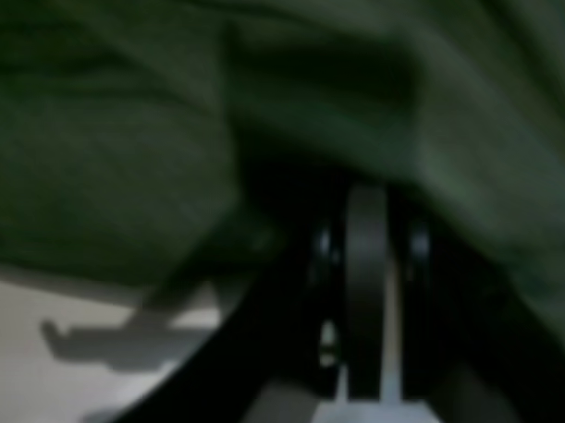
What's the distance from my viewpoint to the surface at column 134, row 377? [centimetres] -> 17.4cm.
Is the surface at column 57, row 375 less than 44cm from the camera? -> Yes.
Work out how far the surface at column 175, row 309 is from the camera's viewpoint. [centimetres] -> 15.7cm.
distance camera the surface at column 87, row 406
[centimetres] -> 18.2cm.
